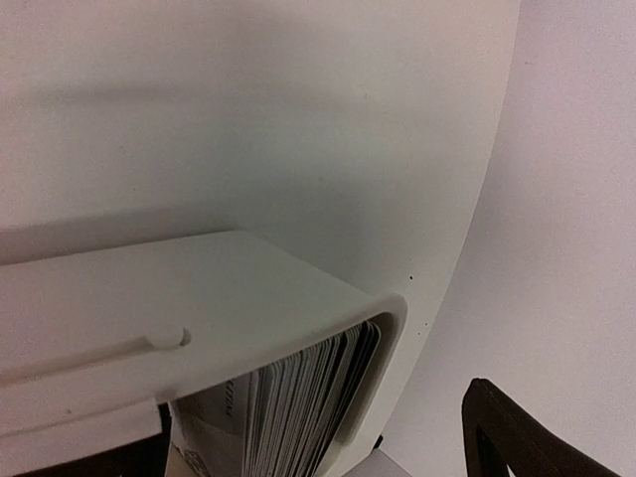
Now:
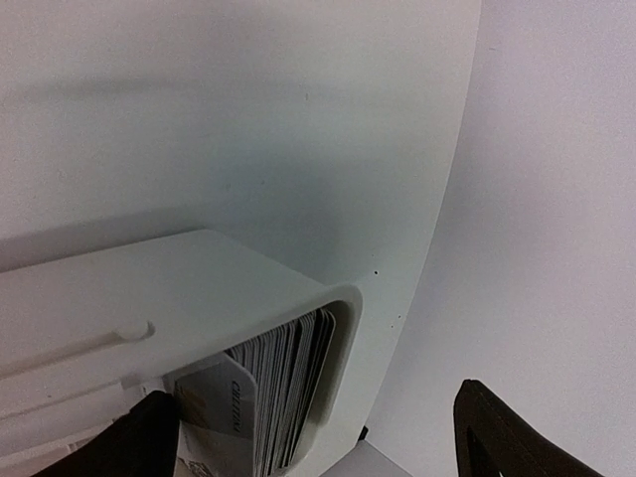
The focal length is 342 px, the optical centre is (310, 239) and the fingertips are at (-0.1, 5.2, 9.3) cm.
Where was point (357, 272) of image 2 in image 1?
[388, 277]
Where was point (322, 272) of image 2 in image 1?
[353, 275]
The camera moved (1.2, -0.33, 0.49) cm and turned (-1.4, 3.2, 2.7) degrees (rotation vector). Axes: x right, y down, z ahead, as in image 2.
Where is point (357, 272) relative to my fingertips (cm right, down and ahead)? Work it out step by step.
Match in image 1: (388, 277)
Lens distortion: too large to triangulate
Estimated depth ≈ 21.7 cm
Right of the camera = (x − centre x) × depth ÷ focal length = (357 − 310) × 21.7 ÷ 342 = 3.0 cm
Down from the camera = (y − centre y) × depth ÷ focal length = (272 − 239) × 21.7 ÷ 342 = 2.1 cm
Offset = (right, down, depth) − fingertips = (3.0, 2.1, 21.7) − (-0.1, 5.2, 9.3) = (3.1, -3.1, 12.4) cm
Between the fingers? no
